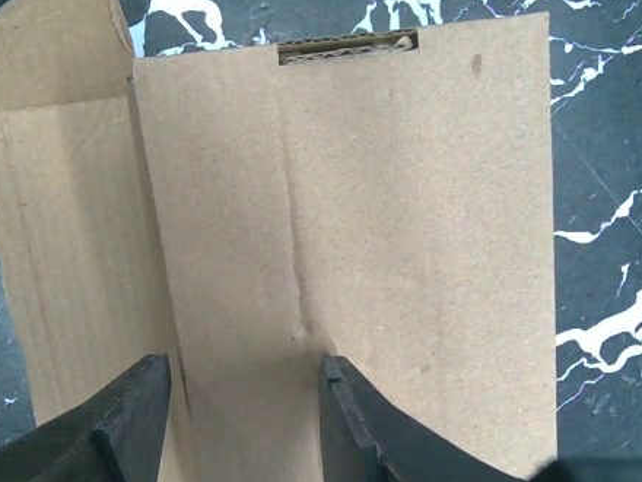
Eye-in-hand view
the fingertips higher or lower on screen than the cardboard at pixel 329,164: lower
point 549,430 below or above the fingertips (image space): below
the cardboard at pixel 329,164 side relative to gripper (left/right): right
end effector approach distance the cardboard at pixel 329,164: 2.7cm
